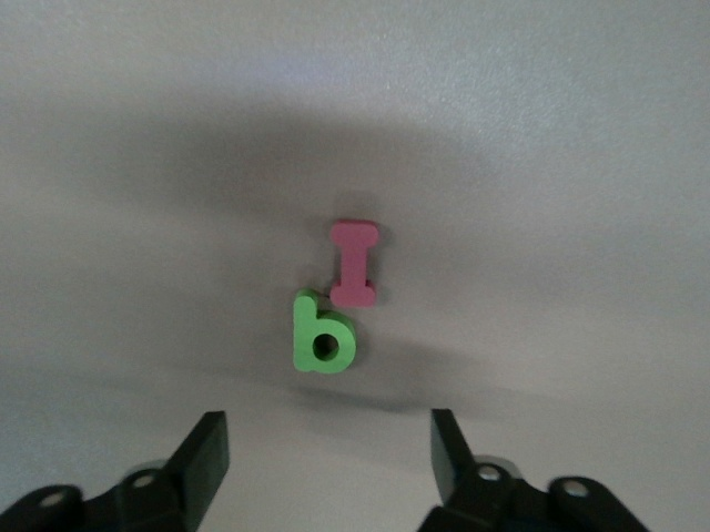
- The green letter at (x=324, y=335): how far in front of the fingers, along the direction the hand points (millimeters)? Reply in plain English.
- The fingertips would come level with the green letter at (x=324, y=335) after a forward move of 11 millimeters.
